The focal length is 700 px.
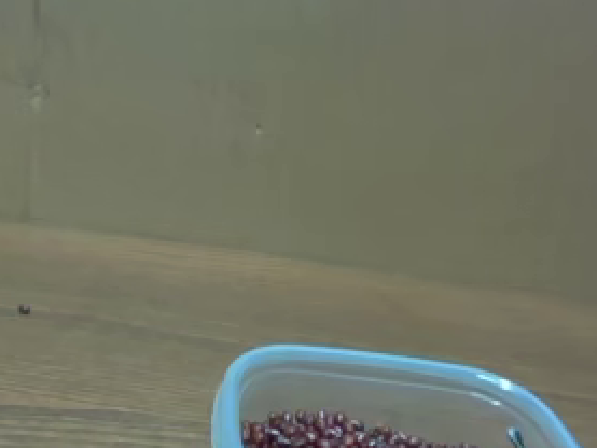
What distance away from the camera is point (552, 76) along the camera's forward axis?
604mm

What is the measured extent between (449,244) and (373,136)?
0.400 feet

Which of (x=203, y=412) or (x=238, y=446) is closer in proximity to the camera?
(x=238, y=446)

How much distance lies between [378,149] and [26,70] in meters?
0.30

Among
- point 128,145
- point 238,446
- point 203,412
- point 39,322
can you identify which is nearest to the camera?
point 238,446

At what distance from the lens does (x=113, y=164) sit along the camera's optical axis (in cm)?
59.9

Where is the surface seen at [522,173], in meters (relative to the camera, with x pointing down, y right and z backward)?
(-0.042, 0.185, -0.632)

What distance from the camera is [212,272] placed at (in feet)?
1.90

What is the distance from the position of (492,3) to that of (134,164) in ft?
1.03

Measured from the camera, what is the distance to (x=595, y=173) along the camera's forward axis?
637 millimetres

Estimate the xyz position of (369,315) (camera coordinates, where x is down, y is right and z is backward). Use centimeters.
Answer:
(7.2, 5.3, -56.1)

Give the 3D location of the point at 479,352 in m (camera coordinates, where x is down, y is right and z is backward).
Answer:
(0.095, 0.130, -0.539)

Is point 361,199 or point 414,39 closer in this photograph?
point 414,39

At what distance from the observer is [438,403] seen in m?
0.36

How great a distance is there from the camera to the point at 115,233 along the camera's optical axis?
2.029 feet

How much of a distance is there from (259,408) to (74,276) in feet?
0.82

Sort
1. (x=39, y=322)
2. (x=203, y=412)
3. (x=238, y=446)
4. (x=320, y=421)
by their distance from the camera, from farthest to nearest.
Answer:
1. (x=39, y=322)
2. (x=203, y=412)
3. (x=320, y=421)
4. (x=238, y=446)

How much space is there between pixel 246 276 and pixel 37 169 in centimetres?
20.8

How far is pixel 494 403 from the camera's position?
0.36 meters

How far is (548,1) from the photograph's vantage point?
1.912ft

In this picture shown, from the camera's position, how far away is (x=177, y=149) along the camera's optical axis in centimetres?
59.9

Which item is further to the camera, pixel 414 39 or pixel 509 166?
pixel 509 166
